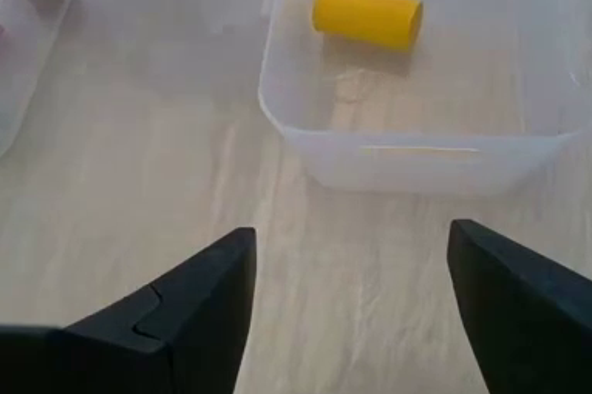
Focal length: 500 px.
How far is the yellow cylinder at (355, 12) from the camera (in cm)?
29.4
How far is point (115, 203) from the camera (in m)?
0.299
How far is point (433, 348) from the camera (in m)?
0.238
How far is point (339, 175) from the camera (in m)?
0.258
